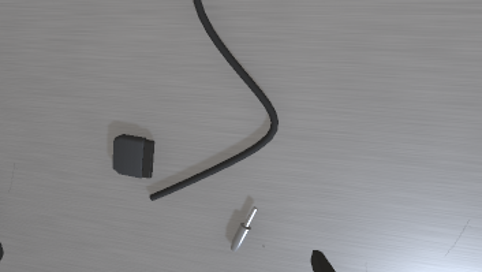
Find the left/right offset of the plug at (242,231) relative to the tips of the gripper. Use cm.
That's 5.0cm right.
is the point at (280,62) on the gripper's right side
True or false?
true
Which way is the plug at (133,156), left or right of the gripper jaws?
It's left for the plug at (133,156).
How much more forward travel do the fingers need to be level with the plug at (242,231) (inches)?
Still 5.7in.
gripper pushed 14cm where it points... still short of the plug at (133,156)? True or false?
true
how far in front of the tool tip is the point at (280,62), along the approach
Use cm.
18.2cm or so.
